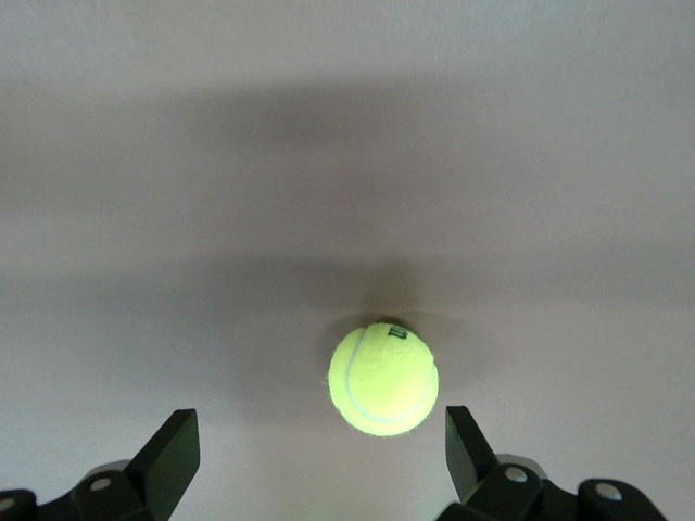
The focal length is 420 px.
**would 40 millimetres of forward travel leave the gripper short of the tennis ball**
Yes

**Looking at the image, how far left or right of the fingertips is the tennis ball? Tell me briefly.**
30 millimetres right, approximately.

